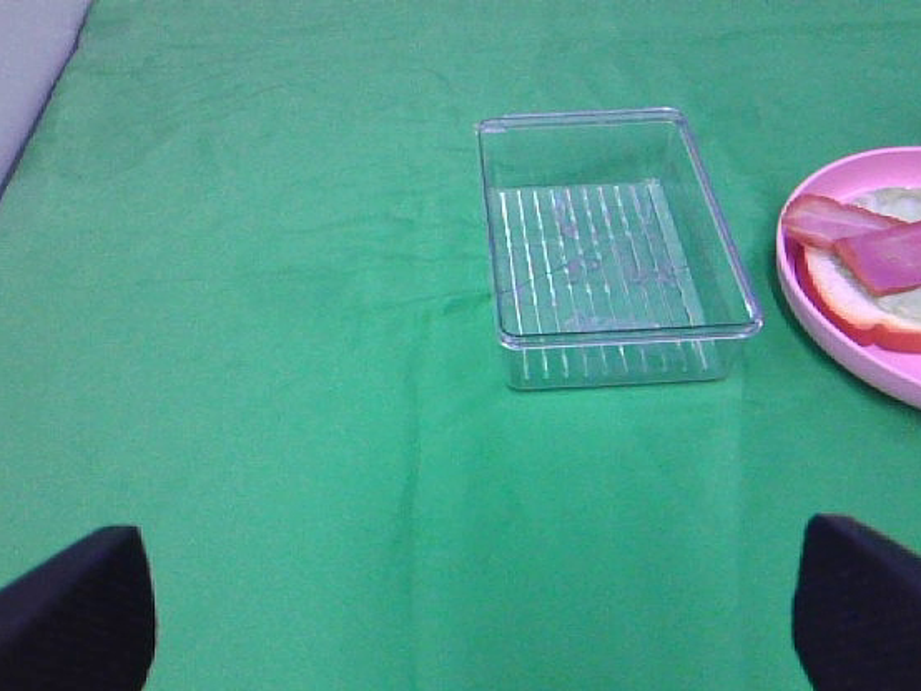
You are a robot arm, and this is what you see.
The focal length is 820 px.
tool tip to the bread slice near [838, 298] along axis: 13.2 in.
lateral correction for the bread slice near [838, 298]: Right.
